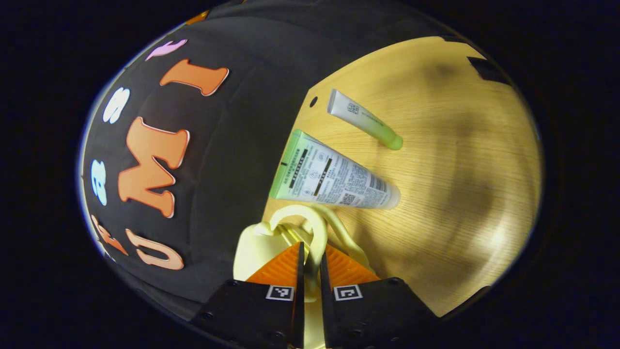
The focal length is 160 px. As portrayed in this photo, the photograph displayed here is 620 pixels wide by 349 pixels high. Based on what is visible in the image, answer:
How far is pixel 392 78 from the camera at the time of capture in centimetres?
22.7

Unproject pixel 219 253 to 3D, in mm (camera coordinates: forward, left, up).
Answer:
(556, 426, -401)

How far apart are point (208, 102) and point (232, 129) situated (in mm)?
177

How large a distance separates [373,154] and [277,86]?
508mm

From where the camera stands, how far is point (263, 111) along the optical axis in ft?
1.808

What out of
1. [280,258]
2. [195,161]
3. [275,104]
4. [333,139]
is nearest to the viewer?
[280,258]

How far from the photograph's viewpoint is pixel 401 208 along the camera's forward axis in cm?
18.5

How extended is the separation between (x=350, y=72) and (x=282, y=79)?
27.5cm

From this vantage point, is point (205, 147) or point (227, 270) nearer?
point (205, 147)

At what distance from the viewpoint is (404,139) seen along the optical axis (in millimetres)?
201

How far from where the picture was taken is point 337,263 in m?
0.103

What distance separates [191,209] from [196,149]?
265mm

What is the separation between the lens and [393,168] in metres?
0.209

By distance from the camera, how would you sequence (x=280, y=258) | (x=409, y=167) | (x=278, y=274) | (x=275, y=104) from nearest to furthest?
(x=278, y=274), (x=280, y=258), (x=409, y=167), (x=275, y=104)

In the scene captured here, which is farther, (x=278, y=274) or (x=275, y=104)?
(x=275, y=104)

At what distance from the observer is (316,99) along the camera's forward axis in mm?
503

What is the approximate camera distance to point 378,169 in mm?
231

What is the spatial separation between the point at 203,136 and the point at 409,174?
2.024 feet

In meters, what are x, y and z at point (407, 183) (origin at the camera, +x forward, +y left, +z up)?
(0.185, -0.136, -0.009)

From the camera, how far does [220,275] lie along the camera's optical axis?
0.557 m

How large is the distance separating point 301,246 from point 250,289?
3.00 inches

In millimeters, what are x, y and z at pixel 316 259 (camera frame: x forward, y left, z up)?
(112, -6, -76)

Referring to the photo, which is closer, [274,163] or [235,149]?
[235,149]
